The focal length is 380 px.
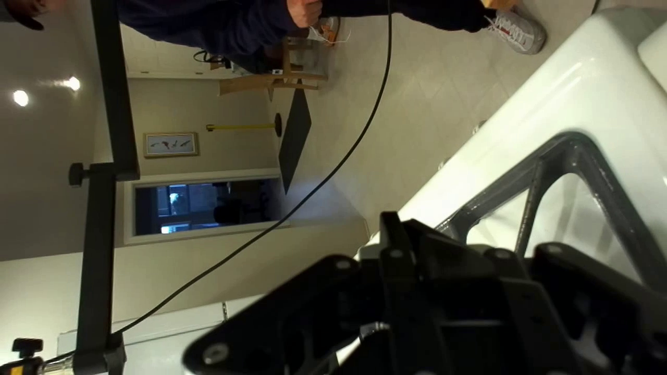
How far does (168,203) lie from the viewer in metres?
5.00

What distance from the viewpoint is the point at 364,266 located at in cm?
12.8

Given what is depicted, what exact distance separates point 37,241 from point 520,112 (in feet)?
12.56

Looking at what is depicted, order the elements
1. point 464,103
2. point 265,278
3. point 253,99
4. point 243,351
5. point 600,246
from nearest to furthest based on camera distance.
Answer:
point 243,351 → point 600,246 → point 464,103 → point 265,278 → point 253,99

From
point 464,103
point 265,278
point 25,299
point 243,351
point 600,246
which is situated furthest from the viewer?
point 265,278

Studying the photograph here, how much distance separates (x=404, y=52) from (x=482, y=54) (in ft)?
2.13

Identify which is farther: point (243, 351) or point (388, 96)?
point (388, 96)

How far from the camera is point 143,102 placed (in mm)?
5300

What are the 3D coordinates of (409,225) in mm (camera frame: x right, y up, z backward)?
(31, -15, -159)

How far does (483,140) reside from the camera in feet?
1.06

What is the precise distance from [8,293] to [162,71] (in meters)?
4.24

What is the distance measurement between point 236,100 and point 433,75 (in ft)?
14.06

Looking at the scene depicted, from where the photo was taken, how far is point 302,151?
433.3 cm

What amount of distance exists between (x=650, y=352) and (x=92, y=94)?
5.66 metres

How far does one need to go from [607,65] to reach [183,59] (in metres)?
5.80

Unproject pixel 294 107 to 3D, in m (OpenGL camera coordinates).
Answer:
(-0.490, 0.967, -4.457)

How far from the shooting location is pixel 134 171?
465 mm

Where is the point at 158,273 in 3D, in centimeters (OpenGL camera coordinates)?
(-104.4, -49.1, -225.0)

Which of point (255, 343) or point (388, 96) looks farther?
point (388, 96)

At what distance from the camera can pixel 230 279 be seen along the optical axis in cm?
236.2

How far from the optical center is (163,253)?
2359 mm

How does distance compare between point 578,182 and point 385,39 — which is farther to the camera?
point 385,39

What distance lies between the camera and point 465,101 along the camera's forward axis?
5.569 feet
